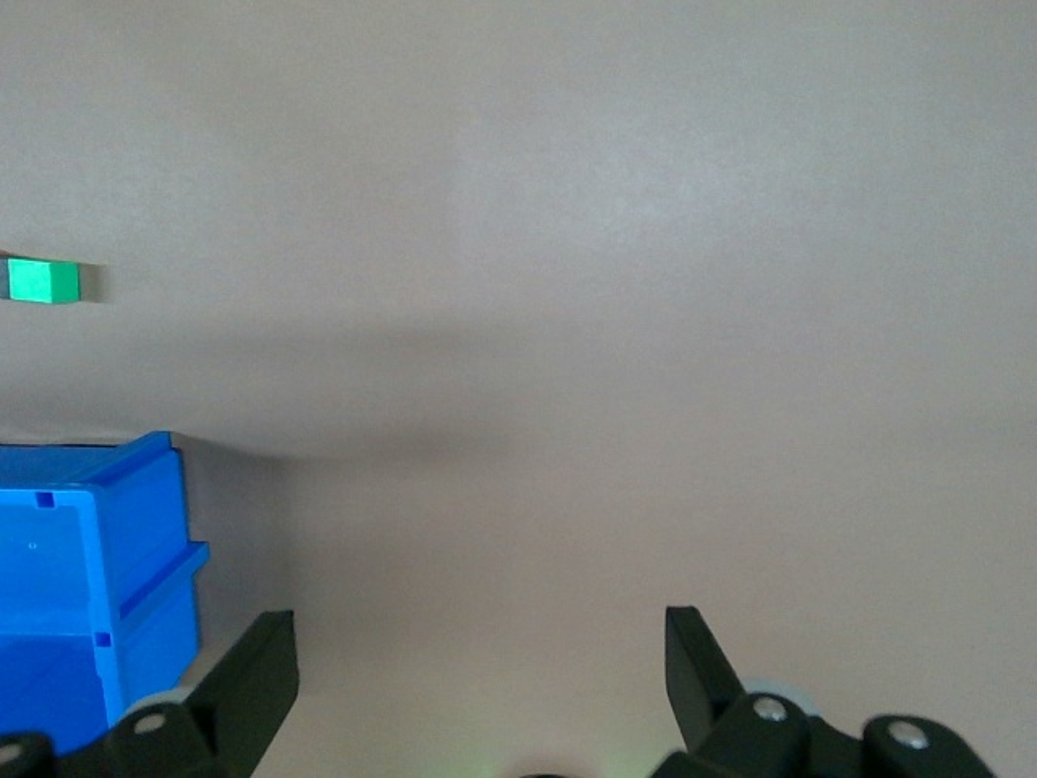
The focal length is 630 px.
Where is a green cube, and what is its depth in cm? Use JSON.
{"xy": [38, 279], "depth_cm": 52.6}
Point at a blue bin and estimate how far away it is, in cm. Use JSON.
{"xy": [99, 558], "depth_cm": 46.5}
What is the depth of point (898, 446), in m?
0.586
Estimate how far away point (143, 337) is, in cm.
58.1
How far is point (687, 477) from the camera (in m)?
0.598
